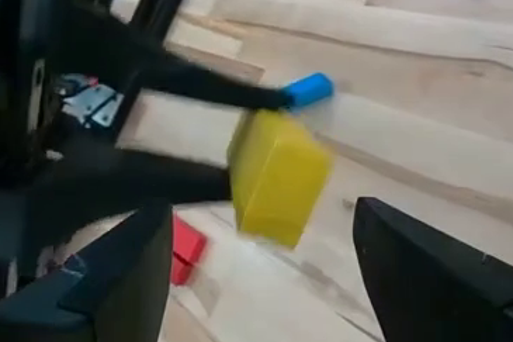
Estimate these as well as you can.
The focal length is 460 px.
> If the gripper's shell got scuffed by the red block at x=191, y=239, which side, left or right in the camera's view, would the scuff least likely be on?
Right
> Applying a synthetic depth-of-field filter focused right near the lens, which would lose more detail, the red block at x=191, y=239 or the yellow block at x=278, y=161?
The red block
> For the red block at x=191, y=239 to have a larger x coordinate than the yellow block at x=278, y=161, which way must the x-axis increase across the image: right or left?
Left
